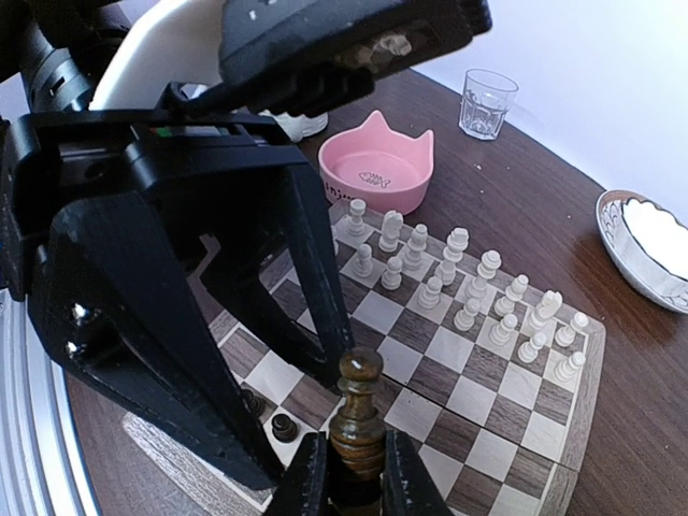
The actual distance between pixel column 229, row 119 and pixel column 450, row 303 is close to 23 cm.
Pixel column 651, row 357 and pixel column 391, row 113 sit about 50 cm from each other.
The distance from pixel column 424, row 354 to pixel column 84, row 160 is 24 cm.
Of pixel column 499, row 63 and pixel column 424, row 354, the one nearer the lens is pixel column 424, row 354.
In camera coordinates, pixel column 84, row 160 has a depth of 7 cm.
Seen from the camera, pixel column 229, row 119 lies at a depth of 11 cm.
